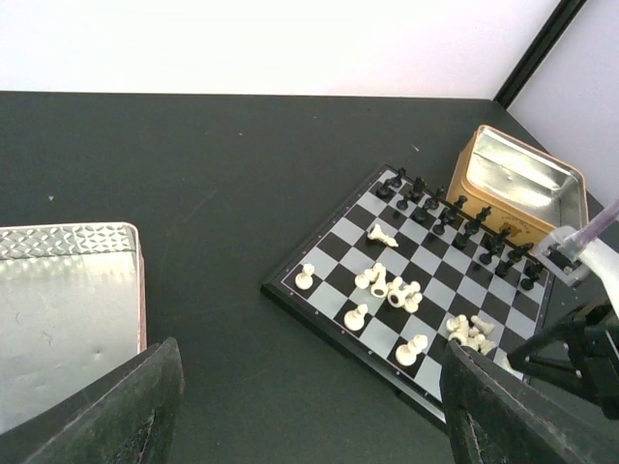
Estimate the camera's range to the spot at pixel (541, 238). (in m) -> 0.505 m
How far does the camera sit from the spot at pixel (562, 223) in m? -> 0.582 m
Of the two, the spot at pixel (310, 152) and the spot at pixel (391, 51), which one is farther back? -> the spot at pixel (391, 51)
